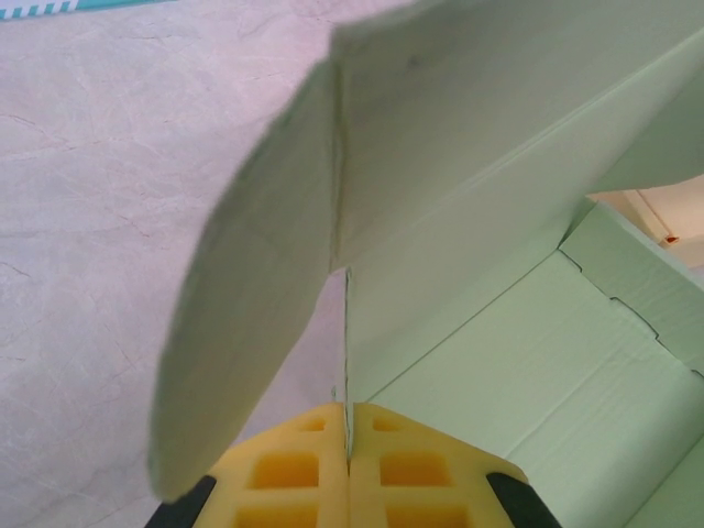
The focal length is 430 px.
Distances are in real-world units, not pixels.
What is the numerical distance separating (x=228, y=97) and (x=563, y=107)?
242 millimetres

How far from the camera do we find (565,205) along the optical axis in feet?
0.568

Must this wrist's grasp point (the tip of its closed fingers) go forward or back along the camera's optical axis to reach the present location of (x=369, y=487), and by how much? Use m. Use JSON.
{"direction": "back", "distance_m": 0.033}

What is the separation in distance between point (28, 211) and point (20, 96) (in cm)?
10.3

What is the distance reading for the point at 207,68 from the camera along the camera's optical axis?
0.301 meters

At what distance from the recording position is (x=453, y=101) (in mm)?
71

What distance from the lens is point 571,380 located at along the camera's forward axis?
0.196 metres

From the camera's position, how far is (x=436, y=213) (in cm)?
9.8

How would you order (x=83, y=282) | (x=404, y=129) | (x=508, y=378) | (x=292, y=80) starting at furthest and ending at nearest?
(x=292, y=80) → (x=83, y=282) → (x=508, y=378) → (x=404, y=129)

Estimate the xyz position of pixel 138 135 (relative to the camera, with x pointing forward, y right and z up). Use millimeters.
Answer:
(271, -131, 82)

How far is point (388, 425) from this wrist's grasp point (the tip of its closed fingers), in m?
0.015

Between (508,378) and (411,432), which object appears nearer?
(411,432)

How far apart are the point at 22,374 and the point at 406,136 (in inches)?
8.55

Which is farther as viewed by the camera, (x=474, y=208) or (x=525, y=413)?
(x=525, y=413)

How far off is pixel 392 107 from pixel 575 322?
7.26 inches

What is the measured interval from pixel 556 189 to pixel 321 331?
0.119m

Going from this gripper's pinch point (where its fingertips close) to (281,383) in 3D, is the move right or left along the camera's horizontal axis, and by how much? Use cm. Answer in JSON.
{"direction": "left", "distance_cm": 3.0}

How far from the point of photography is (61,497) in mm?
175

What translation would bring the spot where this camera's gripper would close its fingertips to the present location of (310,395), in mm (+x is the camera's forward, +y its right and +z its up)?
(101, -17, -23)

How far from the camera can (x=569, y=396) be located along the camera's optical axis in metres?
0.193

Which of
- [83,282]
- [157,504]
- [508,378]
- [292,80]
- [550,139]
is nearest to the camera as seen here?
[550,139]

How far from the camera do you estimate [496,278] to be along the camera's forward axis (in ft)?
0.645

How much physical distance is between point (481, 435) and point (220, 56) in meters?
0.293

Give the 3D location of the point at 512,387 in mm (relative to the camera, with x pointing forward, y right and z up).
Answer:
(194, 75, -55)

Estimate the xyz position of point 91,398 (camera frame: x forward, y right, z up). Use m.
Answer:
(0.193, -0.115, -0.060)

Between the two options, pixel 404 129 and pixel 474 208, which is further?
pixel 474 208

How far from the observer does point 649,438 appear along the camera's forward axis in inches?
7.30
